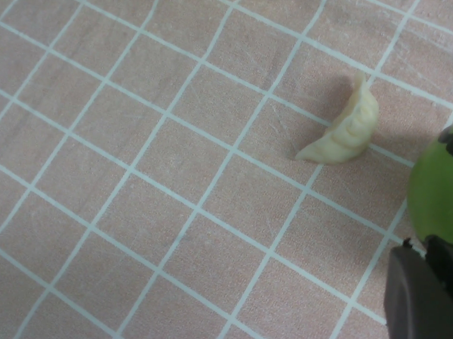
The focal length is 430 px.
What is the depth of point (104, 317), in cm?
23.7
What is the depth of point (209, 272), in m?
0.235
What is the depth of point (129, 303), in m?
0.237
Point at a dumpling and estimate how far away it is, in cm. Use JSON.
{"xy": [342, 144], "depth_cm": 22.5}
